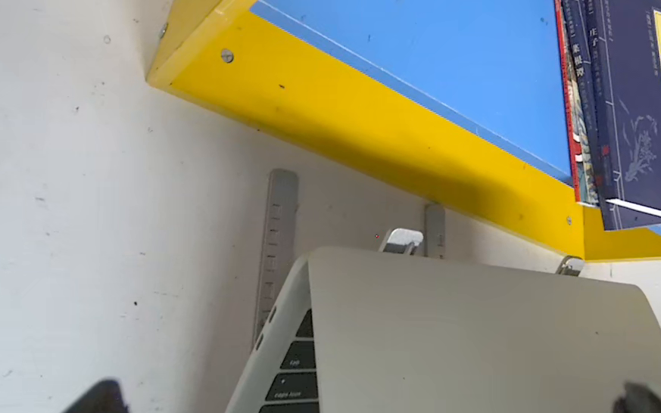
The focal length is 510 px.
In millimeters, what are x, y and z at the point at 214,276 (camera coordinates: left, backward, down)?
(74, -356, 40)

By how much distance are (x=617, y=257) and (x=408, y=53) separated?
0.405 metres

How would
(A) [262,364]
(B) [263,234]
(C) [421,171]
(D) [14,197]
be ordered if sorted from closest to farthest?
1. (A) [262,364]
2. (D) [14,197]
3. (B) [263,234]
4. (C) [421,171]

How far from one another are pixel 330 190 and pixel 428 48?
0.154 m

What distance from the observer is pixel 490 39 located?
0.322 m

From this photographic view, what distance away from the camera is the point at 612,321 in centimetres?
33.9

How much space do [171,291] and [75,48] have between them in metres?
0.153

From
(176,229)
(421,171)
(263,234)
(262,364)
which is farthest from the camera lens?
(421,171)

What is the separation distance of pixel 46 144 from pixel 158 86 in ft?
0.234

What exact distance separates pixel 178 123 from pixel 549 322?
10.34 inches

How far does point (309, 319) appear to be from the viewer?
0.827 ft

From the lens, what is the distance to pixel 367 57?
0.260 meters

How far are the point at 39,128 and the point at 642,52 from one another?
1.436 feet

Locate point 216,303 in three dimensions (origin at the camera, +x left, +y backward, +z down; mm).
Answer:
(72, -355, 56)

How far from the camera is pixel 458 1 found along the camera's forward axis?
1.008ft

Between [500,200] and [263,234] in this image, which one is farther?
[500,200]

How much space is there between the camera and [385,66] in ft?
0.878

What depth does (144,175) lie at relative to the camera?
1.107 feet

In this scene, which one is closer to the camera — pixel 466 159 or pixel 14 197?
pixel 14 197

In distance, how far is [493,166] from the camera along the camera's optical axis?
1.657 ft

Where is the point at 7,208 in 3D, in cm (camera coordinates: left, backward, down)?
(17.3, -29.7, -0.2)

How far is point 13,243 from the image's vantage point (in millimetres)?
298

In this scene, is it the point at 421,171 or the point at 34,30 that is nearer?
the point at 34,30
